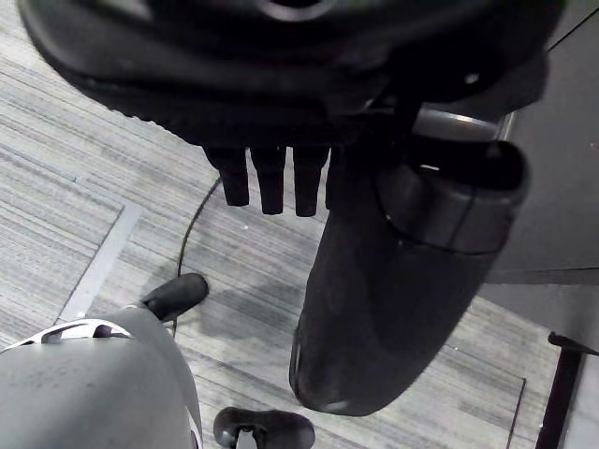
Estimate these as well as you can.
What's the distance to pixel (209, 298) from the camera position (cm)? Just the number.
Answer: 56.9
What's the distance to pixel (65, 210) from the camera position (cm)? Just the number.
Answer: 57.4
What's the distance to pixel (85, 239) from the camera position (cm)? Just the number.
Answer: 57.3
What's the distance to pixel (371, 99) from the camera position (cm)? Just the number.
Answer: 5.3
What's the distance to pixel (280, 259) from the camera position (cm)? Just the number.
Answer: 60.2
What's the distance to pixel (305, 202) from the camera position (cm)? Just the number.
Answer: 14.6
